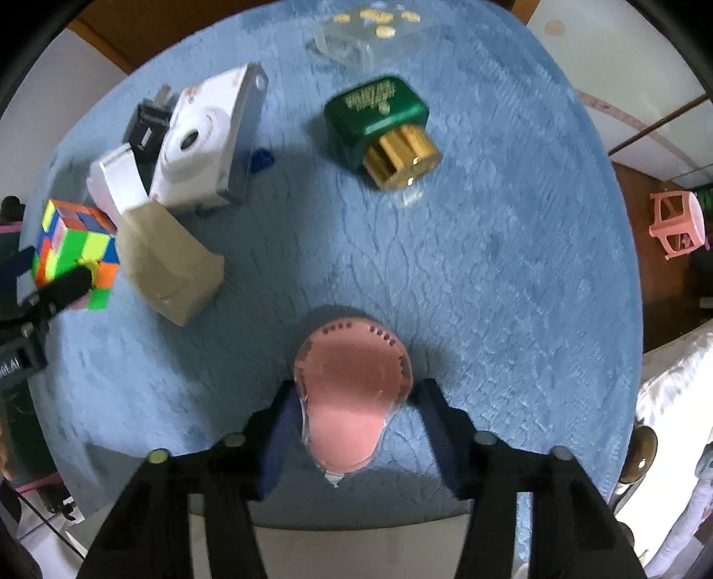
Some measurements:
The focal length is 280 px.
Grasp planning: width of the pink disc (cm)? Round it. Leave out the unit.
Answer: 4
